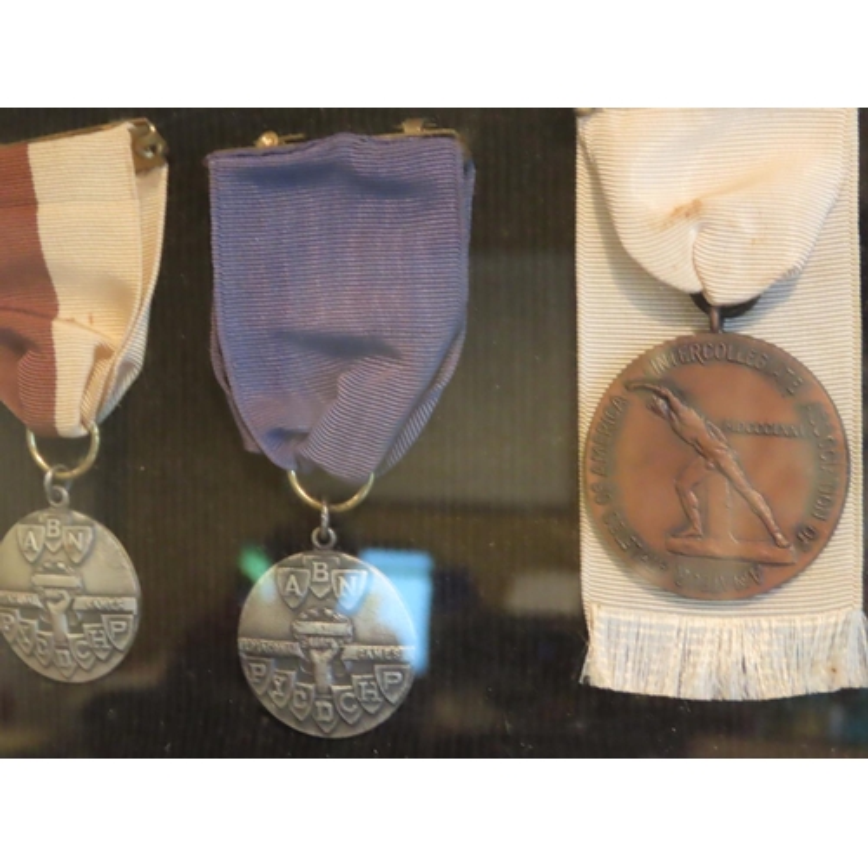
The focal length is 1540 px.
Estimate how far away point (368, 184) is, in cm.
21.2
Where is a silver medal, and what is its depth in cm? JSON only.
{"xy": [328, 637], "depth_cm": 22.1}
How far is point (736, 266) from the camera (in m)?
0.21
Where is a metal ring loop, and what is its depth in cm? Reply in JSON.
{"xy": [330, 506], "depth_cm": 22.4}
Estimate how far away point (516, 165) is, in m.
0.22
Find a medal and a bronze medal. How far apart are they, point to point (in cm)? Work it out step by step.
Medal: at (334, 382), depth ~ 21.9 cm
Bronze medal: at (716, 467), depth ~ 21.1 cm
Difference in the image plane ~ 5.4 cm
Depth difference = 21.9 - 21.1 = 0.8 cm
Total distance = sqrt(difference in the image plane**2 + depth difference**2) = sqrt(5.4**2 + 0.8**2) = 5.5 cm
